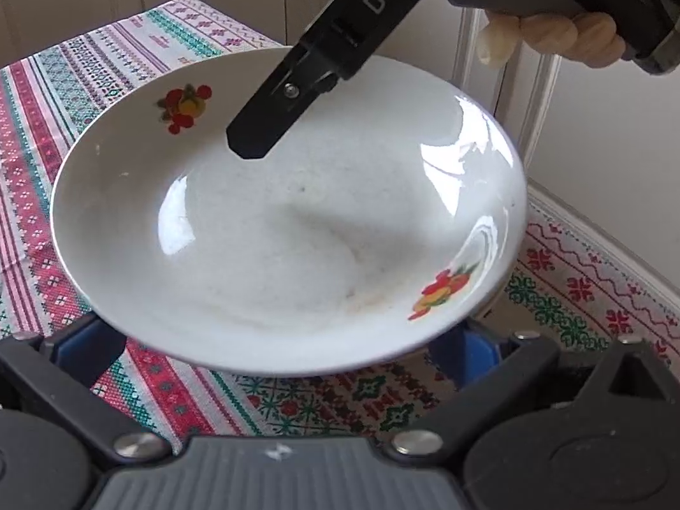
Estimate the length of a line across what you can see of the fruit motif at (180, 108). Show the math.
True span ≈ 2.8 cm
Opposite edges: (161, 118), (212, 94)
Span in the image = sqrt((212 - 161)^2 + (118 - 94)^2) = 56 px
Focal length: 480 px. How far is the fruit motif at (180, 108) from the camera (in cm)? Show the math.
Distance = focal length * true span / span in the image = 480 * 2.8 / 56 = 24.0 cm
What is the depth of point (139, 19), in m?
0.482
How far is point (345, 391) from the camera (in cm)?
18.4
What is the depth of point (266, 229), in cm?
18.6
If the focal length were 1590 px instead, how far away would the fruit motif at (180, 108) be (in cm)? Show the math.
Distance = focal length * true span / span in the image = 1590 * 2.8 / 56 = 79.5 cm
